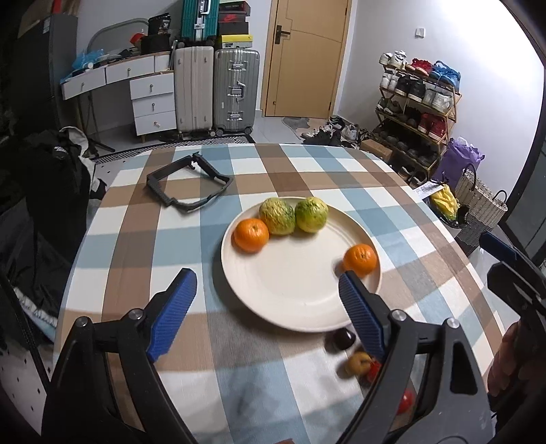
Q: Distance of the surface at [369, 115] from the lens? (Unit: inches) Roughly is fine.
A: I'd estimate 73 inches.
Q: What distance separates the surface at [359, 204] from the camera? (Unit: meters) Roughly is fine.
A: It's about 0.36 meters away.
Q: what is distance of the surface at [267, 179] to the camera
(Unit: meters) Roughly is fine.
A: About 0.39 meters.
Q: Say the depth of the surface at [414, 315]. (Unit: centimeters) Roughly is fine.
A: Somewhere near 20 centimeters.
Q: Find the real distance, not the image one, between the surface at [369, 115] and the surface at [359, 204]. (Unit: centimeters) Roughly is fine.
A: Roughly 204 centimeters in a straight line.
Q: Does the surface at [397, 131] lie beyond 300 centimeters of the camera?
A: no
